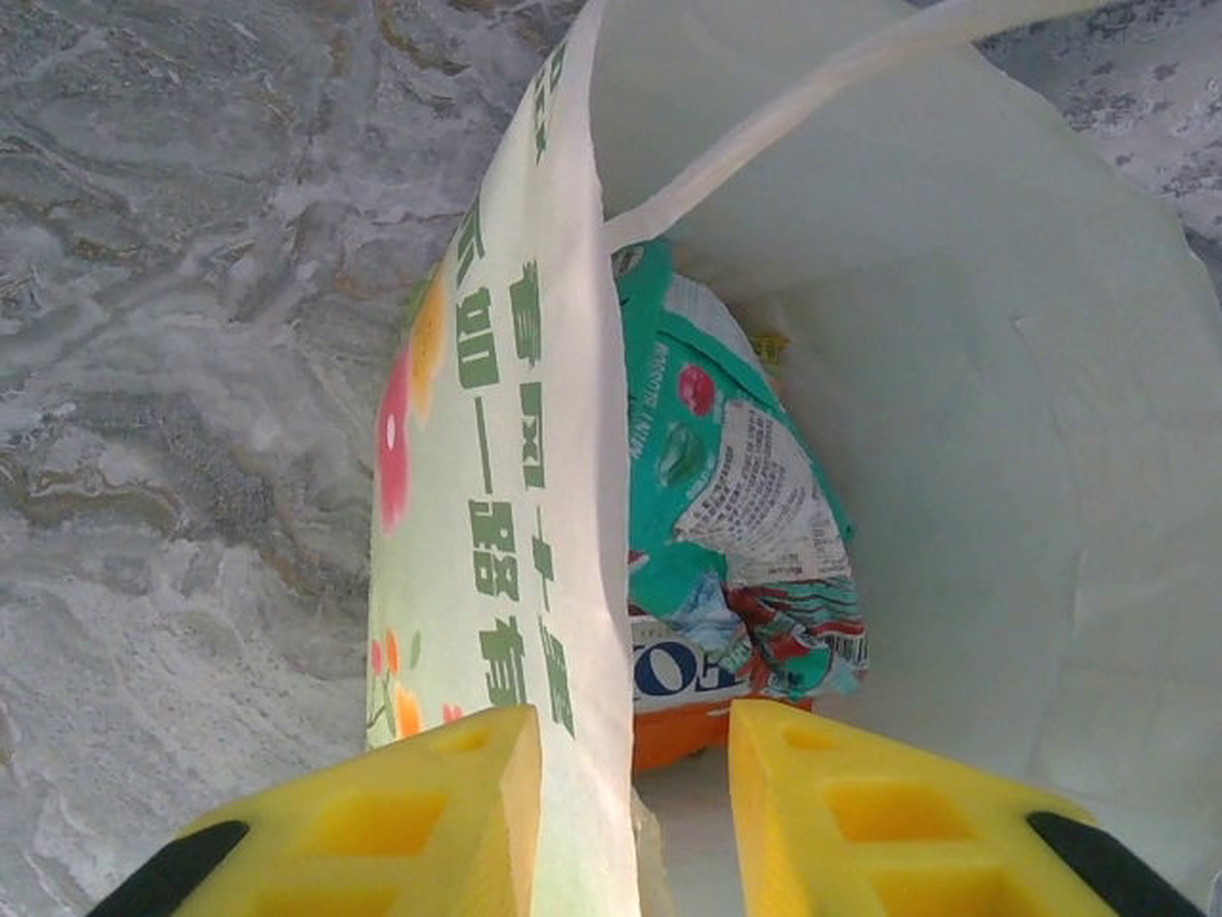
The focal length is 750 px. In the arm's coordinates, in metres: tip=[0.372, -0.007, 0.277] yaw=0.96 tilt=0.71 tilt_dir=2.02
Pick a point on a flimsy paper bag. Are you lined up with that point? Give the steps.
Flimsy paper bag: at (503, 497)
Going straight down, the gripper lands at: (613, 733)
Gap right in the image ~ -0.006 m
Gap up in the image ~ 0.035 m
Image right, in the arm's axes = (cos(yaw), sin(yaw)) = (cos(0.96), sin(0.96)) = (0.574, 0.819)
Image up, in the arm's axes = (-sin(yaw), cos(yaw)) = (-0.819, 0.574)
Move = gap right * image right + gap up * image up = -0.006 * (0.574, 0.819) + 0.035 * (-0.819, 0.574) = (-0.032, 0.015) m
New position = tip + move = (0.372, -0.007) + (-0.032, 0.015) = (0.340, 0.008) m
Distance to move = sqrt((-0.032)**2 + 0.015**2) = 0.035 m
Lined up (within 0.02 m)? 0.035 >= 0.02, so no
